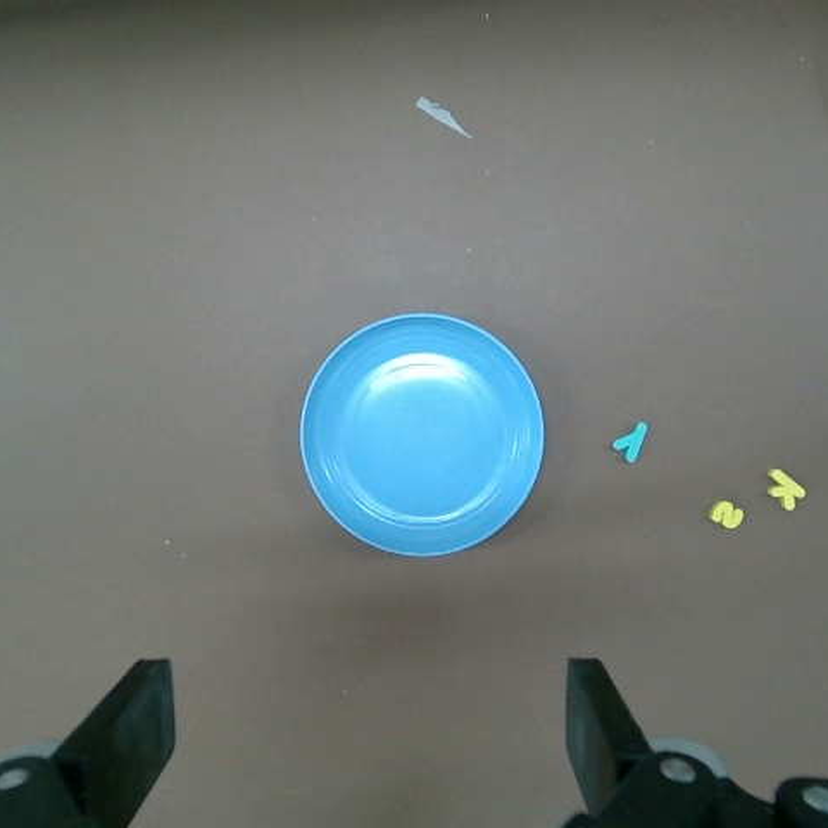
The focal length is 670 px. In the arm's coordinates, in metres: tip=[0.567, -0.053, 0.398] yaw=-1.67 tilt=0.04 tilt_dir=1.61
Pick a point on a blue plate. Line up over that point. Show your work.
Blue plate: pixel (423, 433)
Spot straight below the gripper: (422, 451)
Error right in the picture ~ 0.001 m
Error up in the picture ~ 0.015 m
Picture right, in the arm's axes = (cos(yaw), sin(yaw)) = (cos(-1.67), sin(-1.67)) = (-0.099, -0.995)
Picture up, in the arm's axes = (-sin(yaw), cos(yaw)) = (0.995, -0.099)
Move = error right * picture right + error up * picture up = 0.001 * (-0.099, -0.995) + 0.015 * (0.995, -0.099) = (0.015, -0.002) m
New position = tip + move = (0.567, -0.053) + (0.015, -0.002) = (0.582, -0.055) m
Distance to move = sqrt(0.015**2 + (-0.002)**2) = 0.015 m
Already lined up (within 0.02 m)? 0.015 < 0.02, so yes
